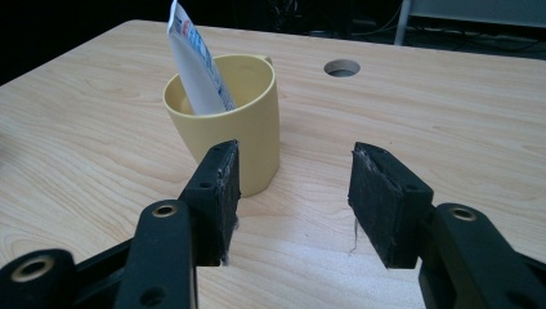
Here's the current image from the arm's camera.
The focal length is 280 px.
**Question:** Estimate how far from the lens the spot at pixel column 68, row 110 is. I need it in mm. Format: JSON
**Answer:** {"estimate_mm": 408}

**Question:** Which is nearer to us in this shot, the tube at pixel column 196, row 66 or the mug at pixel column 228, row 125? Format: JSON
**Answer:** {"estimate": "tube"}

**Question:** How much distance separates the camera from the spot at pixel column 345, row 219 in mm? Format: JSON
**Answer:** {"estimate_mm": 230}

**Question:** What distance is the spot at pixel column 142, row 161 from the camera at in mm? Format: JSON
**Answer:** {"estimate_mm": 310}

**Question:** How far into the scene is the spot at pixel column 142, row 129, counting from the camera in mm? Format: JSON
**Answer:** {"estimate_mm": 352}

